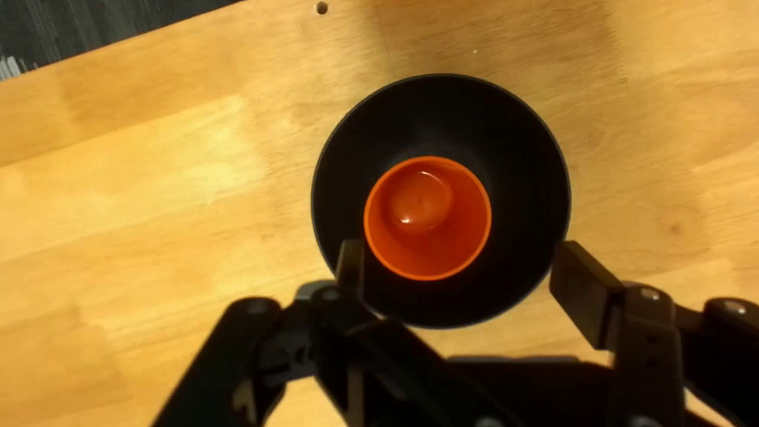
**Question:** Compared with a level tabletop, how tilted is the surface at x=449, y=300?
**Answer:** 76 deg

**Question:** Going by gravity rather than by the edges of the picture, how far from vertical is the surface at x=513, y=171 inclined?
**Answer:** 29 deg

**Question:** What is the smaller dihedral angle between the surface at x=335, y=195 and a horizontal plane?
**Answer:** 66 deg

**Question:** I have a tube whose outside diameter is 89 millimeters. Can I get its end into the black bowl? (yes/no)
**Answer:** yes

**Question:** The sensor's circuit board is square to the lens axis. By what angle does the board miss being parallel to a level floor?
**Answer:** 9 deg

